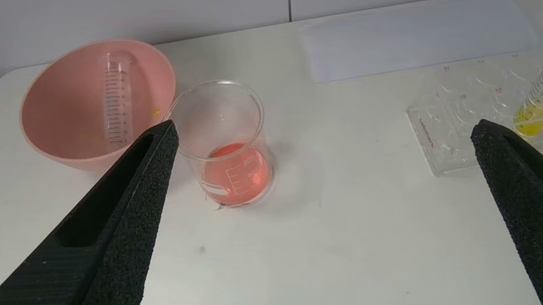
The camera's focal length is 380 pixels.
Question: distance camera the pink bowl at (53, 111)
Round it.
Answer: Its depth is about 41 centimeters.

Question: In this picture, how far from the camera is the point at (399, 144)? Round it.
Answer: About 40 centimeters from the camera.

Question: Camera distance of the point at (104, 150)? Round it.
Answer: Roughly 42 centimeters.

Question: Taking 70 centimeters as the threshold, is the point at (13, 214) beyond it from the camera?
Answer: No

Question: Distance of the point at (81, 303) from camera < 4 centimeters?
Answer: No

